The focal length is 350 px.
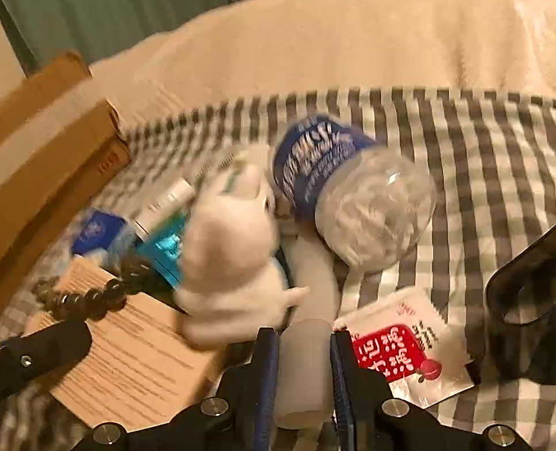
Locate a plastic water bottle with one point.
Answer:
[349,203]

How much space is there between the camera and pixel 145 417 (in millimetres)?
126

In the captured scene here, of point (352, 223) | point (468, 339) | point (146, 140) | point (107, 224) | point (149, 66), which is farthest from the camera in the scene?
point (149, 66)

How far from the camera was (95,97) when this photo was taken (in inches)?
12.27

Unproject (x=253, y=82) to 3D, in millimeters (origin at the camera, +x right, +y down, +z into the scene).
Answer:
(-28, -151, 349)

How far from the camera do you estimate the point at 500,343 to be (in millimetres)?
108

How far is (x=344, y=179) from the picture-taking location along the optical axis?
0.539 feet

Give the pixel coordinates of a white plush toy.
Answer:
(235,265)

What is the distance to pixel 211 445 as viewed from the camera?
64mm

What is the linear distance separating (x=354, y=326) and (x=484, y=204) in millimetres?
100

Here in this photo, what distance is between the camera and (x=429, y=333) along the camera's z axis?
13.1 cm

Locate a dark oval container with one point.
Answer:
(555, 299)

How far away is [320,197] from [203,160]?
0.529 feet

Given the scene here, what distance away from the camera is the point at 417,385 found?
0.383ft

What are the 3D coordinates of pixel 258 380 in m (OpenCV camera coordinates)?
(-0.005, 0.040, 0.085)

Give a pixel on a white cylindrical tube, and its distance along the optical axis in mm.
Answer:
(304, 367), 106 mm

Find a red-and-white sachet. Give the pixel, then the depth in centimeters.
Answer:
(403, 357), 12.8 centimeters

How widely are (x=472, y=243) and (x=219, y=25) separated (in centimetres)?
44.8

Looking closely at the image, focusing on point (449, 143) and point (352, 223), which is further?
point (449, 143)

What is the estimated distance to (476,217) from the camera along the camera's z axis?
0.560ft

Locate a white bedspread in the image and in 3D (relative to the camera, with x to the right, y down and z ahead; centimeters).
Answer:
(390, 36), at (11.5, -20.4, 32.4)

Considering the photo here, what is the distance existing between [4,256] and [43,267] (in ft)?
0.14

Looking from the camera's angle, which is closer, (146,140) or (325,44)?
(325,44)
